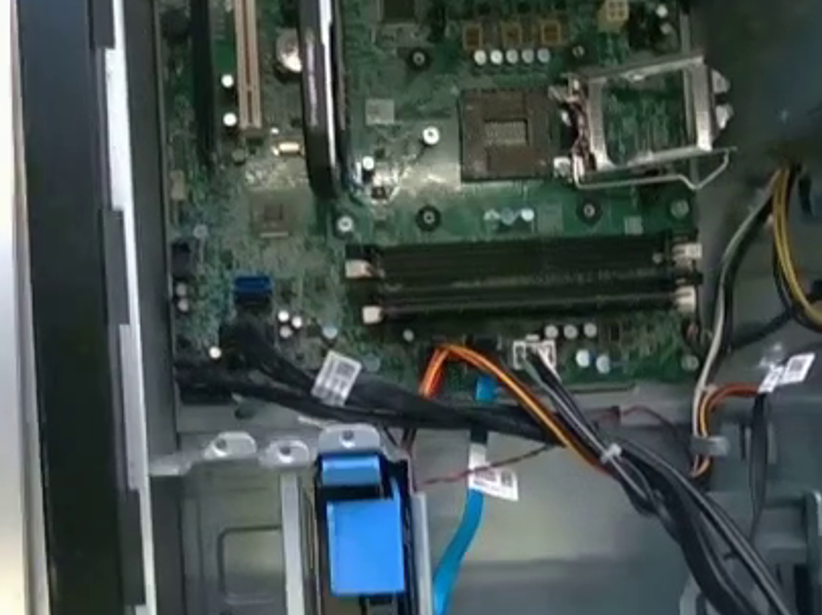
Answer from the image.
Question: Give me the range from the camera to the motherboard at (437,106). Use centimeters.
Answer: 37.6

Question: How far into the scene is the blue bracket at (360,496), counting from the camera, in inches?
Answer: 9.4

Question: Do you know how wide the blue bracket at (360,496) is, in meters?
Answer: 0.022

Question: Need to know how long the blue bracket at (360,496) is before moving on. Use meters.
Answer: 0.041

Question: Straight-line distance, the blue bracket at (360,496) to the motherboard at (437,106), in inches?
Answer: 8.6

